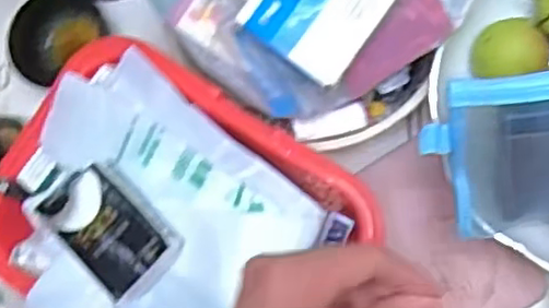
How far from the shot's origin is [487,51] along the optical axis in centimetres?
47.9

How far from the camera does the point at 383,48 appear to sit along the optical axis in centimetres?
46.0

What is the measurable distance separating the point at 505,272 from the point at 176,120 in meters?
0.26

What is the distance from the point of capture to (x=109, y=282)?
1.509 feet

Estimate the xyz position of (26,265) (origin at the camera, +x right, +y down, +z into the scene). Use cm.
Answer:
(-16.0, 7.3, 49.1)

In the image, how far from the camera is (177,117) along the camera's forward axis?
468 millimetres

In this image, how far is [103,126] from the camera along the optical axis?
0.49 metres

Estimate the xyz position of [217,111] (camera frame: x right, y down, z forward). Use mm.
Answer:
(-38, -28, 491)

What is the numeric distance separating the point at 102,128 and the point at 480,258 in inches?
11.18

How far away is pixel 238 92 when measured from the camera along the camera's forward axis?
0.49 meters

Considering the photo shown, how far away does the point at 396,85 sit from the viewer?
54.0 centimetres

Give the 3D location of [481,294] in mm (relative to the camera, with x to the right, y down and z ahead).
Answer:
(154, 104, 518)

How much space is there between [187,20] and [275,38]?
8.7 cm

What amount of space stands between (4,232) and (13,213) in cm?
1.4

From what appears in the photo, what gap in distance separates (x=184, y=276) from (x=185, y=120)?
99mm

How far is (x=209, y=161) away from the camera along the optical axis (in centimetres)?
45.7

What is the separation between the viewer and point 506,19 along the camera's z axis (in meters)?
0.49

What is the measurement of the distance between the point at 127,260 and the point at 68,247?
43 millimetres
